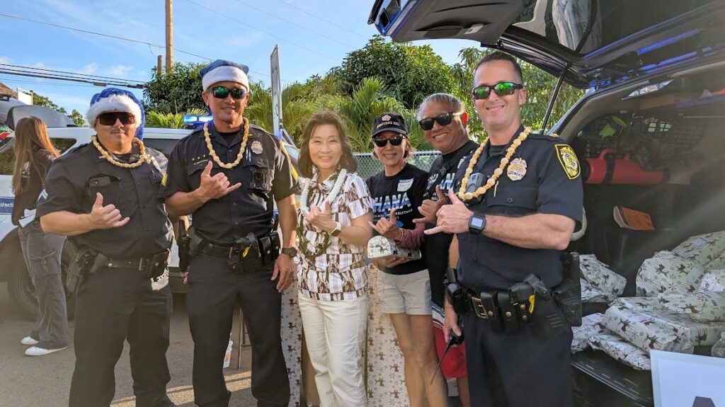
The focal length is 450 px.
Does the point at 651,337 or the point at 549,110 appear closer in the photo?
the point at 651,337

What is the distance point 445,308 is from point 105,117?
7.28ft

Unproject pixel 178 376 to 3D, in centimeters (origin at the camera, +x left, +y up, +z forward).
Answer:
(156, -147, 381)

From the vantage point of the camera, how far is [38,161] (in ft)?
13.3

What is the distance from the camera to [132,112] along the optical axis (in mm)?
2693

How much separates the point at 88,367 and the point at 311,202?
5.13 feet

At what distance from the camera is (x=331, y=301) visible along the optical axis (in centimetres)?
242

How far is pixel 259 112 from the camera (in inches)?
507

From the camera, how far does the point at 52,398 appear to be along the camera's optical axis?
341 centimetres

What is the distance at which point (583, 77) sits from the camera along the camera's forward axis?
277cm

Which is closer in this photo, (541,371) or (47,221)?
(541,371)

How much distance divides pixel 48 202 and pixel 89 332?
76 cm

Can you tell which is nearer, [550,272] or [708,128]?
[550,272]

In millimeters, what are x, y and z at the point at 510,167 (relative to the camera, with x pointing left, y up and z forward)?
(-612, 150, 1861)

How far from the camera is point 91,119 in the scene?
266 cm

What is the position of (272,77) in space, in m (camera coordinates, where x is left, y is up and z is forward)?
(1.12, 1.58, 5.63)

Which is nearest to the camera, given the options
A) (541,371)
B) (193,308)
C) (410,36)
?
(541,371)

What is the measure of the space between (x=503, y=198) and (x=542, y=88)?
27.2 feet

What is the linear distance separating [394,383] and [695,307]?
1697mm

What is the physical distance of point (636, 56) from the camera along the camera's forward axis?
7.59 ft

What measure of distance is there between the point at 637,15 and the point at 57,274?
5000mm

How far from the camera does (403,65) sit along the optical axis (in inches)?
586

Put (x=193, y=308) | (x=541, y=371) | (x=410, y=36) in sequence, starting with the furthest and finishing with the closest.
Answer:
(x=193, y=308) > (x=410, y=36) > (x=541, y=371)
